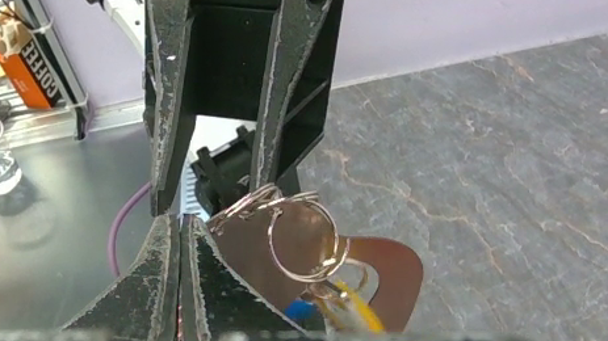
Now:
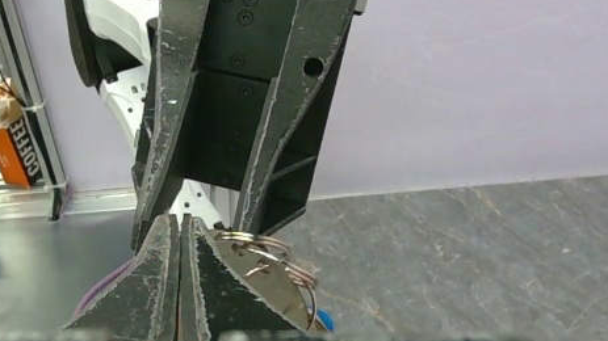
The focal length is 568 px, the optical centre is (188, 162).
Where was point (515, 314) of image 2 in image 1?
[550, 182]
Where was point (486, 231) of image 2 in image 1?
[519, 100]
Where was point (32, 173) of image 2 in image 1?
[51, 95]
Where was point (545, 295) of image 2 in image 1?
[582, 160]
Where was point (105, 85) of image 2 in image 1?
[108, 1]
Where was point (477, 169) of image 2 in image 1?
[508, 35]
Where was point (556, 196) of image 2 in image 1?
[593, 54]
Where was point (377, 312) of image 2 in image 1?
[409, 195]
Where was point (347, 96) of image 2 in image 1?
out of view
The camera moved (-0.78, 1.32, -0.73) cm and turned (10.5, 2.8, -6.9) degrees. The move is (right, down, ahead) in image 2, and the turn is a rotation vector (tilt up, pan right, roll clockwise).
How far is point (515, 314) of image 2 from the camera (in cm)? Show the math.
Same point in image 1: (550, 182)
Lens distortion: small
Without the rotation = (550, 182) rotated by (-10.5, -2.8, 6.9) degrees = (511, 328)
Disparity in y = 328 - 314 = 14 px
Pixels from centre = 328 - 162 = 166 px
Depth = (focal length * move down - pixels from centre * move ahead) / disparity = (568 * 1.32 - 166 * (-0.73)) / 14 = (749.76 - (-121.18)) / 14 = 870.94 / 14 = 62.2 cm
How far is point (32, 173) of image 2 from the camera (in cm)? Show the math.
Same point in image 1: (51, 95)
Lens distortion: small
Without the rotation = (51, 95) rotated by (-10.5, -2.8, 6.9) degrees = (25, 181)
Disparity in y = 181 - 173 = 8 px, too small to triangulate
Depth by eye ≈ 96.9 cm
